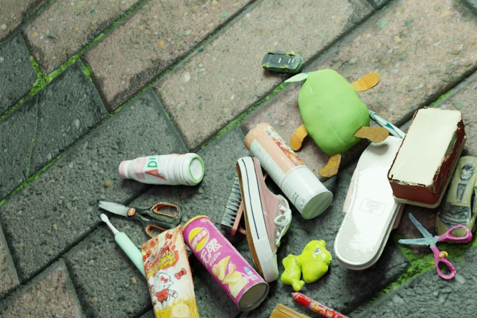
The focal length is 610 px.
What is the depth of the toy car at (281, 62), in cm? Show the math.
Edges: (261, 60), (302, 63)
Actual size ≈ 8.6 cm
Apparent size = √((302 − 261)² + (63 − 60)²) = 41 px
Distance from the camera = focal length × actual size / apparent size = 610 × 8.6 / 41 = 128.0 cm
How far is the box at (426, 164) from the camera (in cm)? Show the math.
Edges: (445, 109), (406, 204)
Actual size ≈ 17.5 cm
Apparent size = √((445 − 406)² + (204 − 109)²) = 103 px
Distance from the camera = focal length × actual size / apparent size = 610 × 17.5 / 103 = 103.6 cm
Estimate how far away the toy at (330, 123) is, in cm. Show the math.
Edges: (330, 68), (330, 177)
Actual size ≈ 21.0 cm
Apparent size = 177 − 68 = 109 px
Distance from the camera = focal length × actual size / apparent size = 610 × 21.0 / 109 = 117.5 cm
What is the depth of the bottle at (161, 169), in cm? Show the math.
Edges: (118, 169), (205, 169)
Actual size ≈ 18.7 cm
Apparent size = 205 − 118 = 87 px
Distance from the camera = focal length × actual size / apparent size = 610 × 18.7 / 87 = 131.1 cm
